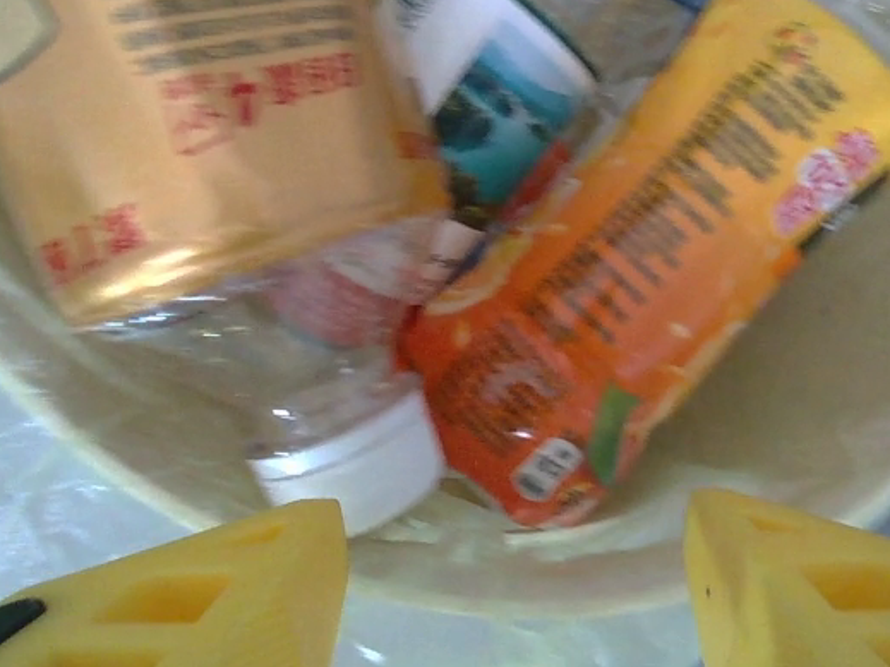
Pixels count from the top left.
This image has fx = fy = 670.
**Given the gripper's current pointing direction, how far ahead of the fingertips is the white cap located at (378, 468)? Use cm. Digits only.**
1.7

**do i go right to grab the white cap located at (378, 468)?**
No.

